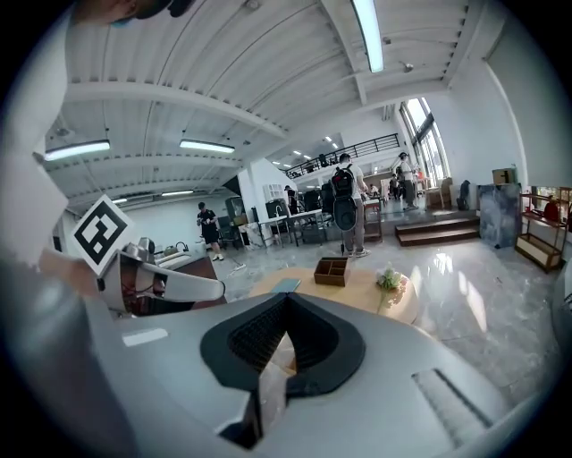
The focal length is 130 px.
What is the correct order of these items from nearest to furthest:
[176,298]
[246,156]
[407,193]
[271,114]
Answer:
[176,298] → [271,114] → [407,193] → [246,156]

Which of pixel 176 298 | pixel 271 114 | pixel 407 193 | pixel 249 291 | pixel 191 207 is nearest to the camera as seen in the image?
pixel 176 298

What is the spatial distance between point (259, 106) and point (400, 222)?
333.4 cm

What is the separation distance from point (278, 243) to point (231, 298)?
2387 millimetres

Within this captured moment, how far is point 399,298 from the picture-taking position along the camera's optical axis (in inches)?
18.03

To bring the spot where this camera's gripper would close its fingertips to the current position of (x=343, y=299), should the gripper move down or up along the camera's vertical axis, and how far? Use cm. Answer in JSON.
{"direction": "down", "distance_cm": 30.4}

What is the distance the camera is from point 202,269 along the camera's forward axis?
0.885 m

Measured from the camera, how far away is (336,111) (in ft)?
6.704

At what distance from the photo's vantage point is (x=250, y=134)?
254.1cm

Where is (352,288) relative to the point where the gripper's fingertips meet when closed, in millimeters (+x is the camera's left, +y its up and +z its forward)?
(-356, -279, 542)

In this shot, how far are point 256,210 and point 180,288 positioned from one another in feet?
13.340

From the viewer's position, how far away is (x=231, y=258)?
3.371m

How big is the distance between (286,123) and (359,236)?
2.700 metres

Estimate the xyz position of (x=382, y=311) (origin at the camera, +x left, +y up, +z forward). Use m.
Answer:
(-0.393, -0.351, 0.433)

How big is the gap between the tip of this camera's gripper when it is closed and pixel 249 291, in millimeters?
1846

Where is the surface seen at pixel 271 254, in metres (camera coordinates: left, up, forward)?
(0.389, -0.640, 3.074)

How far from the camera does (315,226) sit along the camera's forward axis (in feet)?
10.297

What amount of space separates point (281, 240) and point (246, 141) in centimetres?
245.0

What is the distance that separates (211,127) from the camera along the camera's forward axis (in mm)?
1969

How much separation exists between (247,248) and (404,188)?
4795 millimetres

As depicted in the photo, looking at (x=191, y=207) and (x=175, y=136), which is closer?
(x=175, y=136)

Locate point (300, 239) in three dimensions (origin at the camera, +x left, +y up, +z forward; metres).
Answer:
(-0.342, -0.329, 3.569)

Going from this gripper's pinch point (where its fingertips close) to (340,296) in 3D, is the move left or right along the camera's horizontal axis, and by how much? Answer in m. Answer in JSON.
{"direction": "right", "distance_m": 0.274}

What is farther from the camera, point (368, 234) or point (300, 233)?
point (300, 233)

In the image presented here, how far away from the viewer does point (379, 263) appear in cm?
151.0

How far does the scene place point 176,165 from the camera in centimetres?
265.5

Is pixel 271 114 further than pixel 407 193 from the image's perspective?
No
